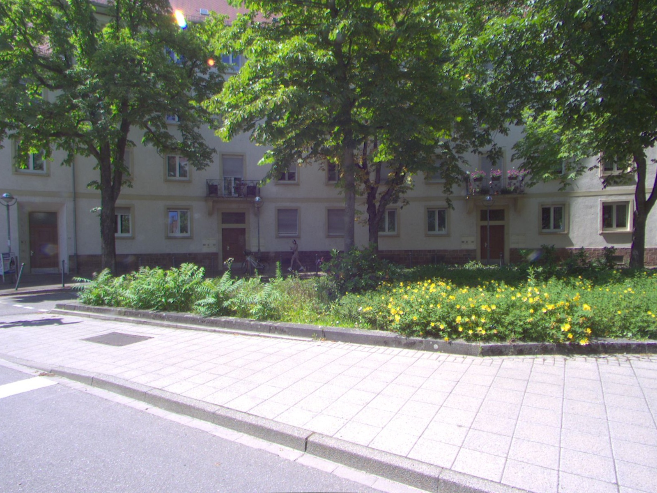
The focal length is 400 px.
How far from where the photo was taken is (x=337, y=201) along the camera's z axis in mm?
24348

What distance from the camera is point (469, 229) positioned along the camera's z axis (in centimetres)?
2426

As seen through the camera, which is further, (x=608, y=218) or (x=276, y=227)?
(x=608, y=218)

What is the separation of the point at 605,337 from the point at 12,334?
959 centimetres

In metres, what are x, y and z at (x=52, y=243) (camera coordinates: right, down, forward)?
(-14.19, -0.17, 20.21)

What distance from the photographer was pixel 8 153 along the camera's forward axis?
18.7 m

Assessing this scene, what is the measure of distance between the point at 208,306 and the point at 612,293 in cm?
667

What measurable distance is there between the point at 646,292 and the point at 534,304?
1904 mm

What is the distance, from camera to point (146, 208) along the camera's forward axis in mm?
21573

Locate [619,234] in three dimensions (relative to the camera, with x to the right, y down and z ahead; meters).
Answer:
(15.73, -0.59, 22.50)

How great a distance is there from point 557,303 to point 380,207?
15474 mm

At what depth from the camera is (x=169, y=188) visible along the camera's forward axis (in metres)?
22.1

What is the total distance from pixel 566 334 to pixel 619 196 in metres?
22.0

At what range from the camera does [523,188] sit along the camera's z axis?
75.6 ft

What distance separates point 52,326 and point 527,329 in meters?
8.55

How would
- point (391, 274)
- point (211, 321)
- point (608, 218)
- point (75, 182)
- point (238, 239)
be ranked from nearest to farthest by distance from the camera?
1. point (211, 321)
2. point (391, 274)
3. point (75, 182)
4. point (238, 239)
5. point (608, 218)

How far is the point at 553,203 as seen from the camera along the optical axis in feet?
76.7

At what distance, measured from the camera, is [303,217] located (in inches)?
948

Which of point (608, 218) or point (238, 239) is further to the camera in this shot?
point (608, 218)

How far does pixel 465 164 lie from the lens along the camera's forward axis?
782 inches

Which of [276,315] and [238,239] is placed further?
[238,239]

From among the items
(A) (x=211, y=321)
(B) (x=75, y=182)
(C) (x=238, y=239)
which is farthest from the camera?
(C) (x=238, y=239)

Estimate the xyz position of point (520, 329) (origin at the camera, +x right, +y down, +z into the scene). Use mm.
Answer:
(2342, 971, 4996)
